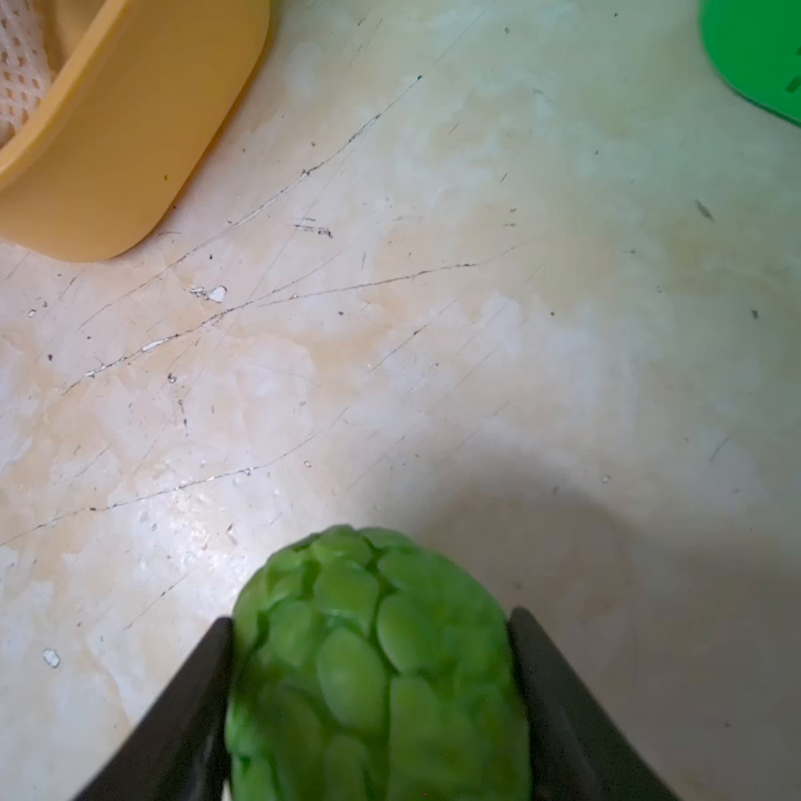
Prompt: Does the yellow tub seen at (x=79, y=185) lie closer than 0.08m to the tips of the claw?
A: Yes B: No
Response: B: No

